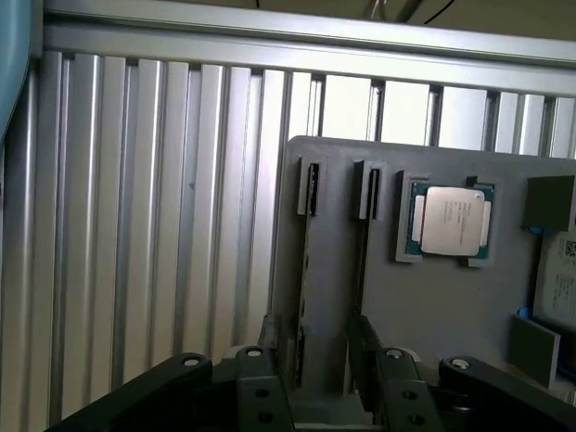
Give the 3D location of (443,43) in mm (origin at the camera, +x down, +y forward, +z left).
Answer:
(-114, 241, -103)

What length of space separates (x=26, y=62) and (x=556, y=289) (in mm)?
332

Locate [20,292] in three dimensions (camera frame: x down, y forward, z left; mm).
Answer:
(50, 236, 176)

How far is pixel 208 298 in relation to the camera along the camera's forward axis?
0.242 meters

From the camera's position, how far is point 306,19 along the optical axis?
0.773ft

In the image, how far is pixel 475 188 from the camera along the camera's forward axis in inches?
9.00

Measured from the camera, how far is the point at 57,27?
230 millimetres

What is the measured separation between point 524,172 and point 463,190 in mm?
53

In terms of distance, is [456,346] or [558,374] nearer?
[558,374]

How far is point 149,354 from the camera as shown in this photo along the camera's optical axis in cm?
24.1

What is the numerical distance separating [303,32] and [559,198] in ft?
0.609

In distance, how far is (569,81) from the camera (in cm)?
24.8

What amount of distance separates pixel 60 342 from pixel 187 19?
9.04 inches

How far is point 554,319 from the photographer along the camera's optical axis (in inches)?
8.76

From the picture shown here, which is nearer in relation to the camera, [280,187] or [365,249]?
[365,249]

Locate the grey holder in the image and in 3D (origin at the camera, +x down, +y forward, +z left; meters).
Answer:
[435, 329], at (0.076, 0.243, -0.099)

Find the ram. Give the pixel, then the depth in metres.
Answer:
(304, 273), 0.223 metres

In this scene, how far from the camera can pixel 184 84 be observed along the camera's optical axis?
0.235m
